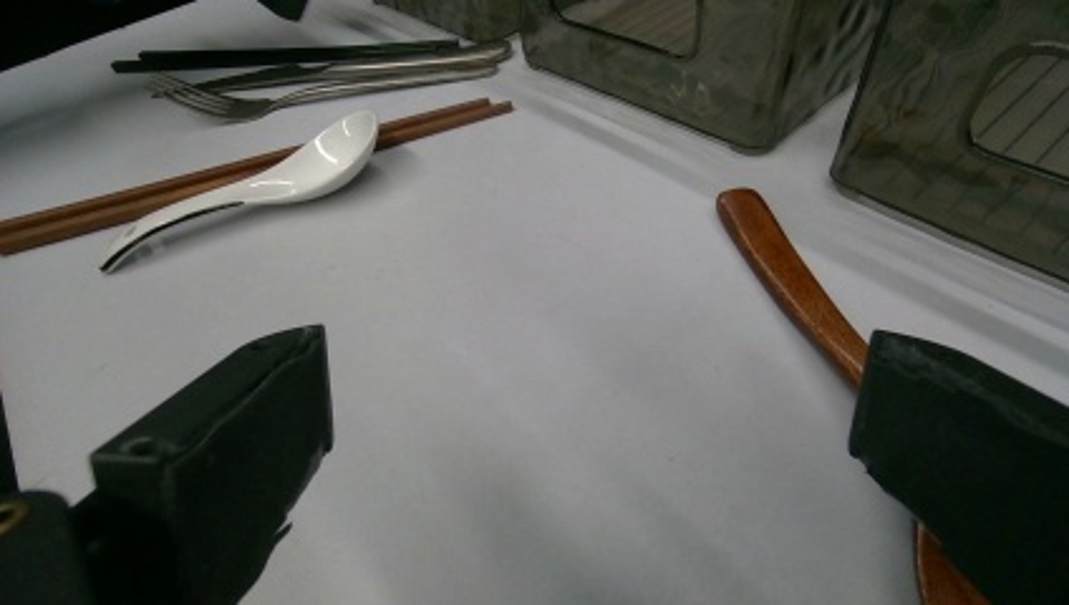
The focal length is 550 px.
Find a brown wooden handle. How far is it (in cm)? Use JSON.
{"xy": [762, 243], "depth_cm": 18.2}
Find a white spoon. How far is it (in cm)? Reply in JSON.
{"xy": [323, 165], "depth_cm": 24.1}
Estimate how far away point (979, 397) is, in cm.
6.6
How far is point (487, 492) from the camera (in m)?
0.147
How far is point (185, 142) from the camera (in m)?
0.302
